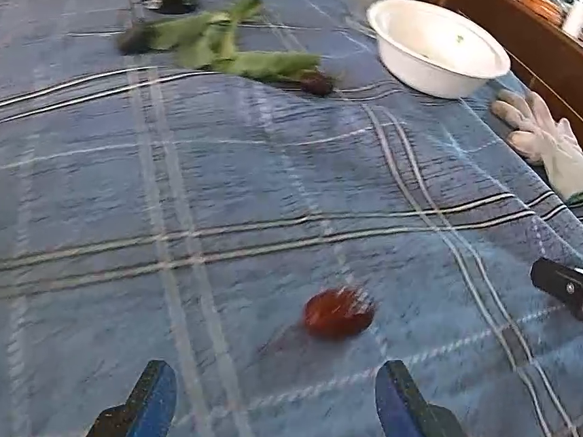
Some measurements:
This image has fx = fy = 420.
In reality, the red wrinkled fruit is 2.3 cm wide.
In camera coordinates, the red wrinkled fruit has a depth of 17.4 cm.
